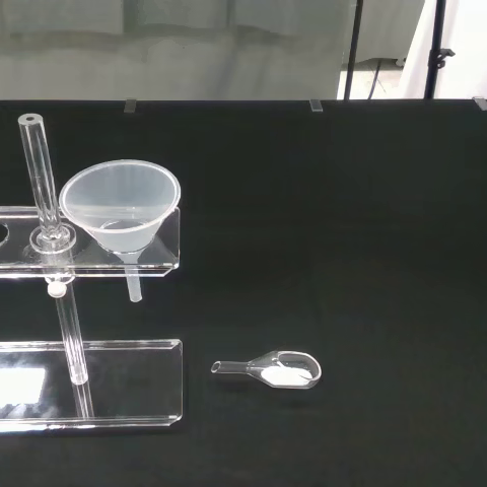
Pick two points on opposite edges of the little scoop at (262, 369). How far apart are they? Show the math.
Actual size ≈ 10.7 cm
Edges: (211, 369), (321, 369)
Size in pixels = 321 - 211 = 110 px
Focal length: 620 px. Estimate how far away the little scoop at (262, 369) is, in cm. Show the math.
Depth = focal length · actual size / size in pixels = 620 · 10.7 / 110 = 60.3 cm
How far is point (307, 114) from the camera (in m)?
1.02
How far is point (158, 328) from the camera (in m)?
0.66
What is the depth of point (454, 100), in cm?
106.6
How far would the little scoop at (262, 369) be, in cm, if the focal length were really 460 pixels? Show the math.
Depth = focal length · actual size / size in pixels = 460 · 10.7 / 110 = 44.7 cm
